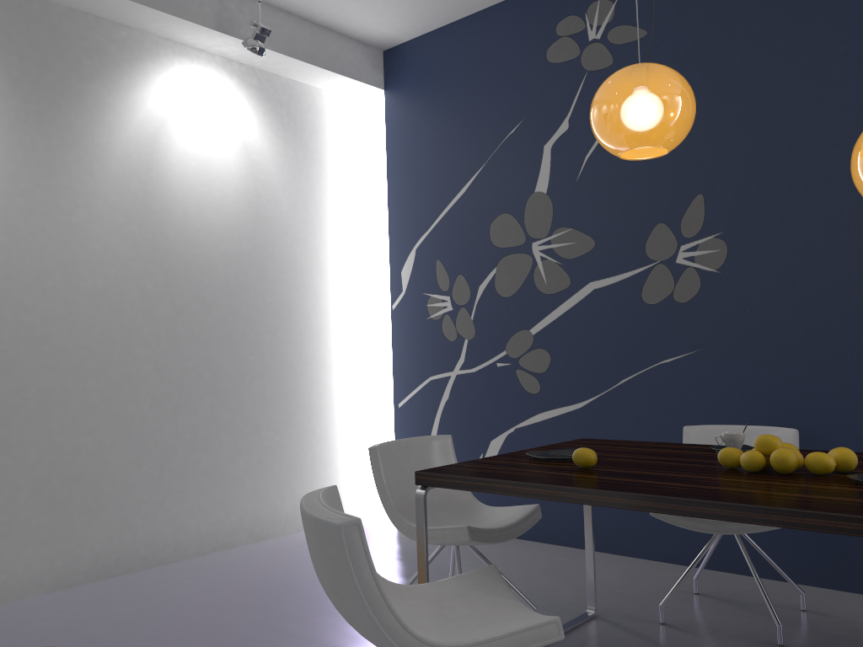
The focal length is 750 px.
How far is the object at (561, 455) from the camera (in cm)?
276.6
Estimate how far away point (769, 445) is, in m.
2.269
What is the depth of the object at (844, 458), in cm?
223.5
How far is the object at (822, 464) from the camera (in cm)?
220.7
